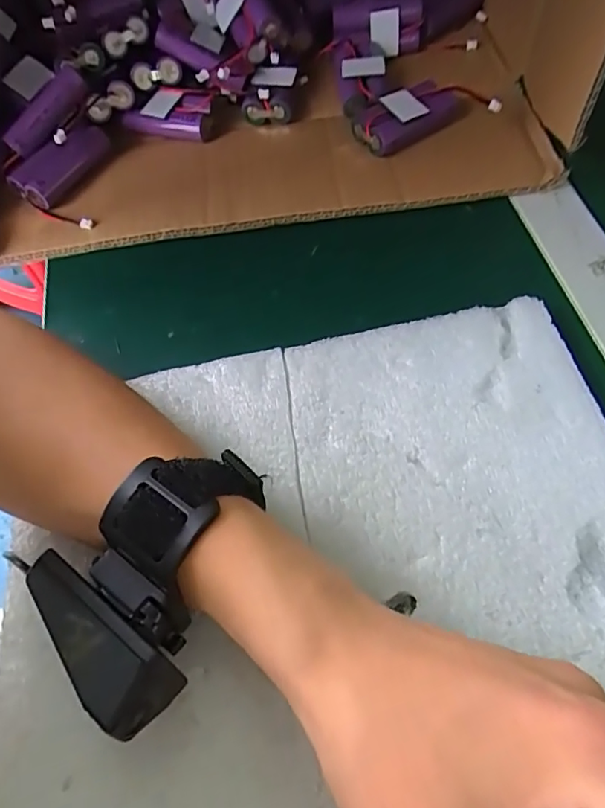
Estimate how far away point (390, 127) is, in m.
0.350
